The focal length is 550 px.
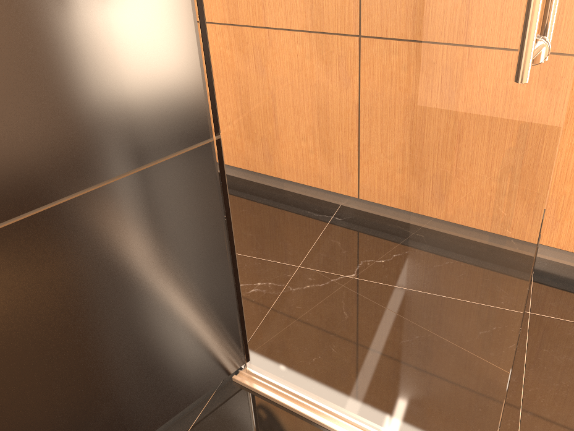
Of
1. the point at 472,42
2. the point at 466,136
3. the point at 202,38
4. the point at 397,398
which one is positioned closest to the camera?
the point at 472,42

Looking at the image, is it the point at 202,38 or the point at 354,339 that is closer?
the point at 202,38

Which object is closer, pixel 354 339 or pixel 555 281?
pixel 354 339

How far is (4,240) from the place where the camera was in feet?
3.96

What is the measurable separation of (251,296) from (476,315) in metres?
0.74

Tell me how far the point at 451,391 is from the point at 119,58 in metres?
1.18

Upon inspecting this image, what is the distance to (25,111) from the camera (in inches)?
45.2

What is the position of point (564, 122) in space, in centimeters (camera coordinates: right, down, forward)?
(50, -17, 99)

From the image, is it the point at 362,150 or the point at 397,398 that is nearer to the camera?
the point at 362,150

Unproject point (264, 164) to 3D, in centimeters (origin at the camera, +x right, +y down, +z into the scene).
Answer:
(-6, -14, 146)

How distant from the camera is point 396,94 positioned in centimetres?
115

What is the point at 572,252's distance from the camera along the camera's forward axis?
7.76 ft

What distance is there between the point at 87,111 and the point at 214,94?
1.12ft

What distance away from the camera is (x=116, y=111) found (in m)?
1.30

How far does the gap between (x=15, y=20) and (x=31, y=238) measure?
0.47m

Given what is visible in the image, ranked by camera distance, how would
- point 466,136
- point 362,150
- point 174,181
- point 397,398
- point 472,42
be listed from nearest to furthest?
point 472,42
point 466,136
point 362,150
point 174,181
point 397,398

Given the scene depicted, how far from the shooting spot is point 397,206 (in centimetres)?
128

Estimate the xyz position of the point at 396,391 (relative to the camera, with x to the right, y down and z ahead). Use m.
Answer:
(0.32, 0.51, 1.58)

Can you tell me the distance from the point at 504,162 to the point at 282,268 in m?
0.74

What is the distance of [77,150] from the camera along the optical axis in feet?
4.13

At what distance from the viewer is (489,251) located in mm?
1193

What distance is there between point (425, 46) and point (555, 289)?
1650 mm

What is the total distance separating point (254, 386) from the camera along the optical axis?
194 centimetres
